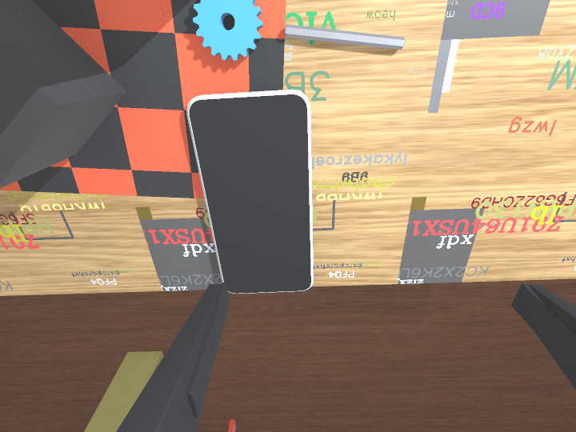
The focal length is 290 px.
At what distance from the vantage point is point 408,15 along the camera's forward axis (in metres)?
0.151

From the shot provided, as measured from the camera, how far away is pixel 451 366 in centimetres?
177.2

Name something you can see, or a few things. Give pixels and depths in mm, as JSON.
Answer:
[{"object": "phone", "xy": [257, 186], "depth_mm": 188}, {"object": "cube", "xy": [46, 92], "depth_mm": 117}, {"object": "gear", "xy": [231, 38], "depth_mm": 150}]

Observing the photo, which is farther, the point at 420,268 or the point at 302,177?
the point at 420,268

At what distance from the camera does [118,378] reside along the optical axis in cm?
156.9

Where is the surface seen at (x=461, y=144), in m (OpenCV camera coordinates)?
(0.110, -0.045, 0.183)

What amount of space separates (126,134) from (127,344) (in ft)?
6.209

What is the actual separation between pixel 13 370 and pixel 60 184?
2433mm

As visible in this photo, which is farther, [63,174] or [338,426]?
[338,426]

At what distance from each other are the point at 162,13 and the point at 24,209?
167mm

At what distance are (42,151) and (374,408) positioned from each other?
2399 mm

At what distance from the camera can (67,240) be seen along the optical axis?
0.716 feet

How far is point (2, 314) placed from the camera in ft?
5.155

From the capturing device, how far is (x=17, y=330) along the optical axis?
5.350 ft

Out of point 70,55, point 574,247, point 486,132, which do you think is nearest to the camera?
point 70,55

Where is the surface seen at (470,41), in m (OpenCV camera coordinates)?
(0.098, -0.094, 0.157)

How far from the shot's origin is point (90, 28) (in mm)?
154

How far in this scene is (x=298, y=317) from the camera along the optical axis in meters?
1.576
